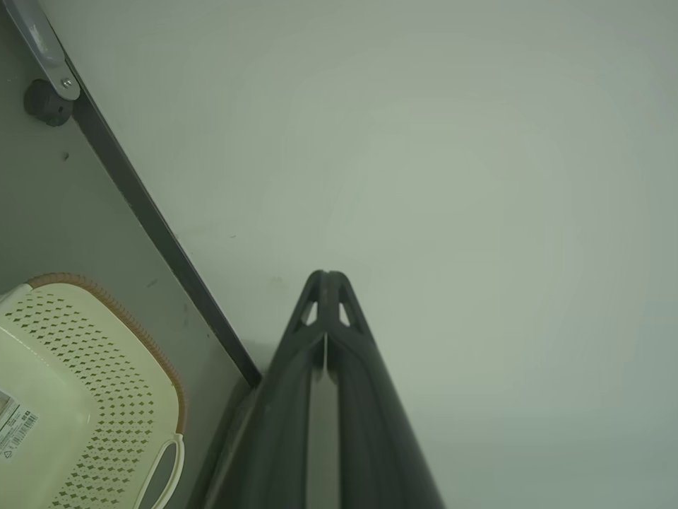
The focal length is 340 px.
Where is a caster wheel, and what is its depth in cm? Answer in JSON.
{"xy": [48, 107], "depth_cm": 47.7}
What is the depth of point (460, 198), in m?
0.571
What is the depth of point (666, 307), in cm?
63.0
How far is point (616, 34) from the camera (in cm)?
41.0
